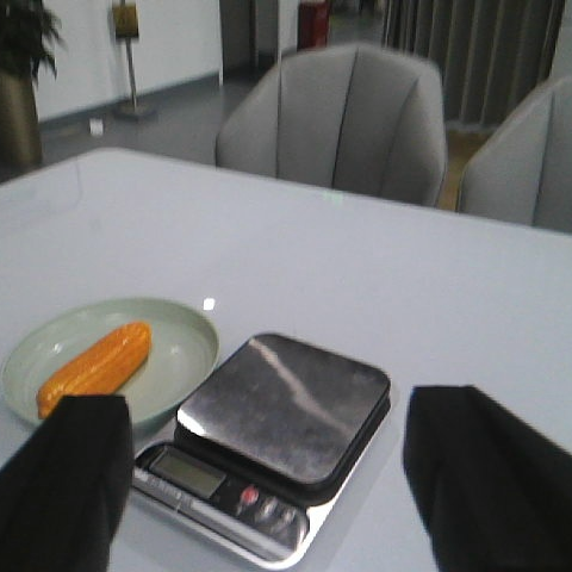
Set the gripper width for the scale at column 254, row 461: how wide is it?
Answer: 13.9 centimetres.
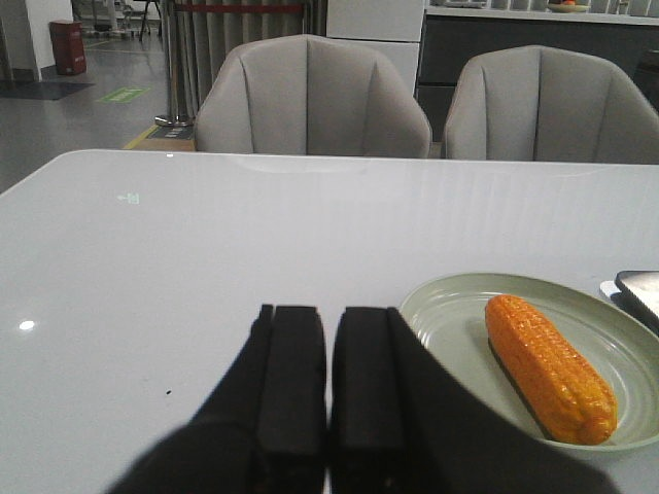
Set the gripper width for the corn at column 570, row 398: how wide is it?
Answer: 4.5 centimetres.
